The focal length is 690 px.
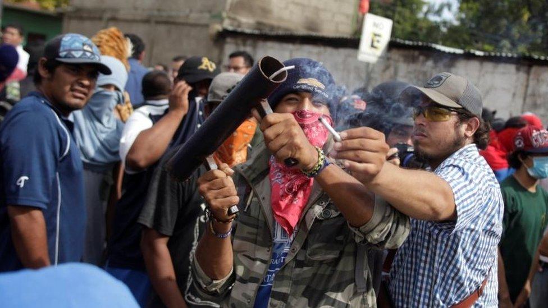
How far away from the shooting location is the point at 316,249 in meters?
2.56

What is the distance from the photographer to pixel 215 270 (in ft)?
8.94

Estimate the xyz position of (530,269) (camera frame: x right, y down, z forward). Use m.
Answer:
(2.02, 0.91, 5.43)

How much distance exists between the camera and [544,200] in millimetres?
5410

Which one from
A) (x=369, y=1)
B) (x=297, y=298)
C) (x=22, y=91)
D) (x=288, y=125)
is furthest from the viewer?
(x=369, y=1)

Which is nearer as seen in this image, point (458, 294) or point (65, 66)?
point (458, 294)

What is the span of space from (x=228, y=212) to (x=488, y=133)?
1.60 m

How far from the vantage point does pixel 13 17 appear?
102ft

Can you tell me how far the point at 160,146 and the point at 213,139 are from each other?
178 centimetres

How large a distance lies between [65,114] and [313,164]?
6.57 ft

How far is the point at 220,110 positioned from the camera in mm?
2188

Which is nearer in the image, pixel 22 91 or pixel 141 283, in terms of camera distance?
pixel 141 283

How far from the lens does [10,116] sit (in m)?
3.27

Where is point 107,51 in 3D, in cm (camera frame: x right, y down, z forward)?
(-160, -98, 664)

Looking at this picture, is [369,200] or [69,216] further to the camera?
[69,216]

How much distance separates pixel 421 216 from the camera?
7.32 ft

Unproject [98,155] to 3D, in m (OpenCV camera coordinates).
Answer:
(-1.26, 0.01, 4.97)

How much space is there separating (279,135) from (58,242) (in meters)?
1.81

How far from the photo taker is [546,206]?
5.40m

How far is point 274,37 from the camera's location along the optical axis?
49.4ft

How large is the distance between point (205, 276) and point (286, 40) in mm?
12452

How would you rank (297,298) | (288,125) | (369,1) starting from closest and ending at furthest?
(288,125)
(297,298)
(369,1)

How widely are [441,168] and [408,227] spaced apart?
16.8 inches
